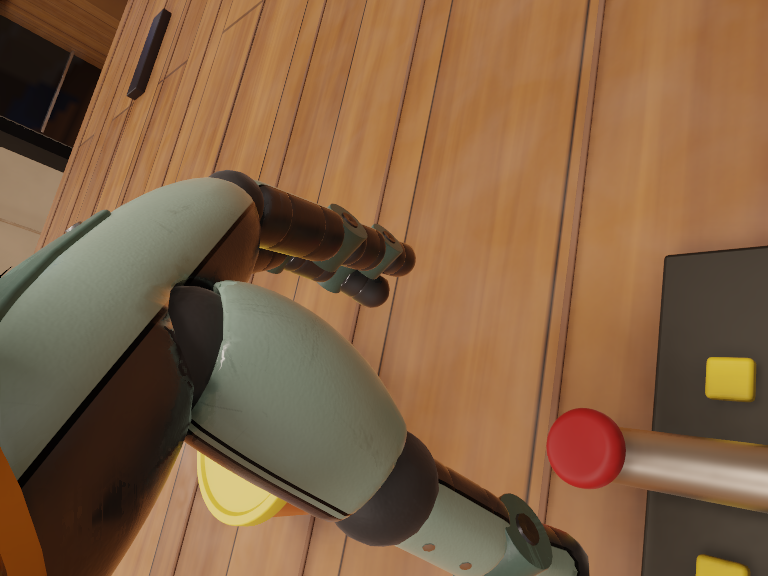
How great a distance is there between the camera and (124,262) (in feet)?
0.247

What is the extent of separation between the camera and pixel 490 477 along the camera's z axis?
29.3cm

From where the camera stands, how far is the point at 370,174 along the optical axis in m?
0.457

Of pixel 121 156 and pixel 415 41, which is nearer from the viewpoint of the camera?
pixel 415 41

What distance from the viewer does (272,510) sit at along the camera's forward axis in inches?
12.04

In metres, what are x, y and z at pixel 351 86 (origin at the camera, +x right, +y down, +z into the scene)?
(-0.029, -0.183, 0.524)

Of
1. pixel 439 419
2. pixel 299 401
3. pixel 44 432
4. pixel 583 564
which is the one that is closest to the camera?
pixel 44 432

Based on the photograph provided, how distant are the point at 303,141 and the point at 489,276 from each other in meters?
0.294

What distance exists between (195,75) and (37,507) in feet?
3.057

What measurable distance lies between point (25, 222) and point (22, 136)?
0.679 meters

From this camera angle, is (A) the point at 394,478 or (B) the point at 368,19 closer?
(A) the point at 394,478

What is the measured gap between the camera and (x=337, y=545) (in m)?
0.354

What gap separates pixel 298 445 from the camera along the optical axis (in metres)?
0.078

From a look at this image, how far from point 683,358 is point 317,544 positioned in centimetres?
25.0

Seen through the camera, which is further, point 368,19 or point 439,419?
point 368,19

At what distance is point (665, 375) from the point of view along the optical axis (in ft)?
0.774

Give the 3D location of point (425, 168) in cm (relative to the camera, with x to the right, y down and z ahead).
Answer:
(2.9, -8.5, 41.0)

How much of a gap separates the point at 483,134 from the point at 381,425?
0.323m

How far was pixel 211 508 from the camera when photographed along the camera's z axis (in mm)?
336

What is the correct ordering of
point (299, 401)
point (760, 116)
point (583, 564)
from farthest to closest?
point (760, 116)
point (583, 564)
point (299, 401)

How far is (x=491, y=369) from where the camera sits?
1.028ft

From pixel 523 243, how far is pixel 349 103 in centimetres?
26.1

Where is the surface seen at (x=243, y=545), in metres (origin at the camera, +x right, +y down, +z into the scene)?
(-0.102, 0.188, 0.421)
